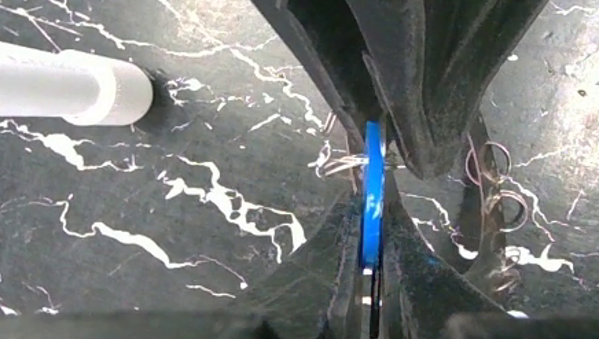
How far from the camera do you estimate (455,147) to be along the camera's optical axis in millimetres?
149

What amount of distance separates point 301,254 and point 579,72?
230 millimetres

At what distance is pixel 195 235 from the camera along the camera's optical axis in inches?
13.23

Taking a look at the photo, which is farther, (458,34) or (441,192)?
(441,192)

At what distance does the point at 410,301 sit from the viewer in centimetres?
8.2

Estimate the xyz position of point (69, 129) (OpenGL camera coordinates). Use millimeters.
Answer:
(-127, 23, -350)

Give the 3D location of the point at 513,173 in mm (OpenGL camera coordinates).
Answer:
(108, -2, -290)

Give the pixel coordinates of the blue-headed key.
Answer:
(370, 194)

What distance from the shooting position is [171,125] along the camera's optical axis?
0.335m

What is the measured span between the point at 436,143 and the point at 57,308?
0.953 ft

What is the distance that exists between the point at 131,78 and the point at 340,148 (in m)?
0.110

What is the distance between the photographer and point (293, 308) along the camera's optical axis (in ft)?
0.267

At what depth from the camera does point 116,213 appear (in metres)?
0.347

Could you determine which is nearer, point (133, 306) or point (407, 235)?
point (407, 235)

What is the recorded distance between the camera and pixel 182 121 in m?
0.333

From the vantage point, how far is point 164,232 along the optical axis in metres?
0.341

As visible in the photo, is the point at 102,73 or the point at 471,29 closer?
the point at 471,29

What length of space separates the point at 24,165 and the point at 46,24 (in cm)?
8.1
